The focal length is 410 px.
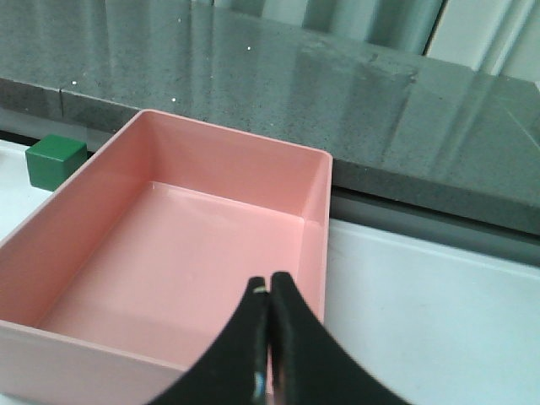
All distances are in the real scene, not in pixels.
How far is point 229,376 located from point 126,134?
437 millimetres

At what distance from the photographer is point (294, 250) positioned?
0.499m

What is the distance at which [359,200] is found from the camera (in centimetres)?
55.6

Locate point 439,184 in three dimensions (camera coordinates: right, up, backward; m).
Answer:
(0.213, 0.010, -0.518)

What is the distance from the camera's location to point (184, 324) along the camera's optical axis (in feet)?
1.262

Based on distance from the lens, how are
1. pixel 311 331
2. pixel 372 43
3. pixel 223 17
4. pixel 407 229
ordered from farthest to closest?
pixel 372 43 → pixel 223 17 → pixel 407 229 → pixel 311 331

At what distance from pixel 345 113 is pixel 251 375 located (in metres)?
0.611

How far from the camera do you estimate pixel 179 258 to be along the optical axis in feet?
1.476

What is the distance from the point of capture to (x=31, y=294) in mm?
341

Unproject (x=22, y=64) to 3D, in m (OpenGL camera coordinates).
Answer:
(-0.324, 0.170, -0.555)

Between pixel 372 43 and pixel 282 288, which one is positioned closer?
pixel 282 288

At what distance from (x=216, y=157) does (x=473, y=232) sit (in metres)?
0.355

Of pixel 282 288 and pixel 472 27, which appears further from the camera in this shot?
pixel 472 27

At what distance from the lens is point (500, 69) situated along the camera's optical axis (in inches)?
40.55

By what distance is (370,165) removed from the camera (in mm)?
518

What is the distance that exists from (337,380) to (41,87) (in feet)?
1.840

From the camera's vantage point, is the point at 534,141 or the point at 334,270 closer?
the point at 334,270

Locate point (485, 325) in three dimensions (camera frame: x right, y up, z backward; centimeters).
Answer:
(24.3, -14.8, -46.7)

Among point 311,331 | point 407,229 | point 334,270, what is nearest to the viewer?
point 311,331

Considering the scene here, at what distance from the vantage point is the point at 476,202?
525 millimetres

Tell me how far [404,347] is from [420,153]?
10.62 inches

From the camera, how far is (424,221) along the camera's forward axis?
1.836 feet

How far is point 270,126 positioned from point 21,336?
1.255 feet
